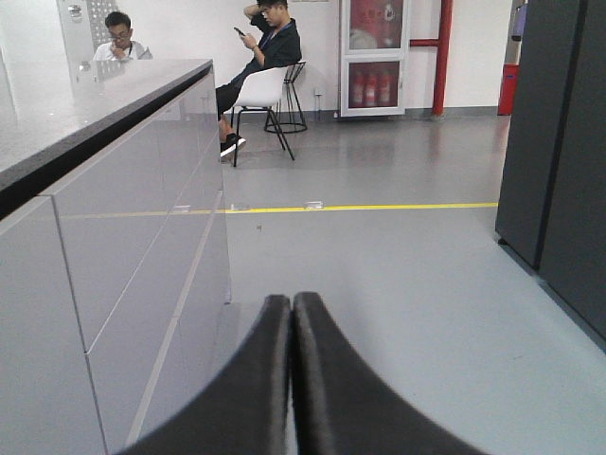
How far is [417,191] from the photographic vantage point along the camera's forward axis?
9.981ft

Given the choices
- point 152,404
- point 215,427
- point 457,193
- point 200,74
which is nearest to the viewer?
point 215,427

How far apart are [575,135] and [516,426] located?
100.5cm

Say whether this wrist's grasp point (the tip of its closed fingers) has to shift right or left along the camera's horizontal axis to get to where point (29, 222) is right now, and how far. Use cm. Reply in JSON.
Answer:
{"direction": "left", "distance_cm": 22.5}

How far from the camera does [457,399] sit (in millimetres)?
1366

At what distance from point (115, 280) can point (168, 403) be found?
0.376 metres

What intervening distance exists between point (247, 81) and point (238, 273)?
1.824 meters

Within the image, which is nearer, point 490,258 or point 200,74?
point 200,74

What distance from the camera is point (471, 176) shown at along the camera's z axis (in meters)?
3.294

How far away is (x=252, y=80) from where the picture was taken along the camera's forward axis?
344.1 centimetres

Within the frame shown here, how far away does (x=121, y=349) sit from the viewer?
0.621 metres

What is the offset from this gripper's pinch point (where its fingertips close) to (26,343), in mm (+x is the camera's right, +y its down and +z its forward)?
(-223, 86, 277)

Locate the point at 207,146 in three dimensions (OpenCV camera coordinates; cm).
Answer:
(-24.5, -17.5, 137.7)

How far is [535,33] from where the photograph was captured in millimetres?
1884

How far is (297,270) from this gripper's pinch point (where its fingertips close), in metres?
1.982

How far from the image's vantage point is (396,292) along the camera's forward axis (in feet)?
6.259

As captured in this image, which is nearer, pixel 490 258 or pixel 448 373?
pixel 448 373

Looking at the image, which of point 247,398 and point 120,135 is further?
point 120,135

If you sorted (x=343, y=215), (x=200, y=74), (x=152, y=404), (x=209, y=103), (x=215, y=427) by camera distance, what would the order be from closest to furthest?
(x=215, y=427) → (x=152, y=404) → (x=200, y=74) → (x=209, y=103) → (x=343, y=215)

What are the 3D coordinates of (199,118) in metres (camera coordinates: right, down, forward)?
(-0.241, -0.229, 1.234)

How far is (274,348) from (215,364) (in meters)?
1.533

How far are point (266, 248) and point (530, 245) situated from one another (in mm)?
1175

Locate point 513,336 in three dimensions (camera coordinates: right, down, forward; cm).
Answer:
(76.8, 45.3, 163.0)

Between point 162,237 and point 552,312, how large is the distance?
1553 mm

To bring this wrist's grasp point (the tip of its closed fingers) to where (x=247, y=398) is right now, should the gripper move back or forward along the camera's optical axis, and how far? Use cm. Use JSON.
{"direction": "back", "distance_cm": 4.8}

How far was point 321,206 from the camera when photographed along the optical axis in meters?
2.821

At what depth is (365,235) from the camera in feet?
7.948
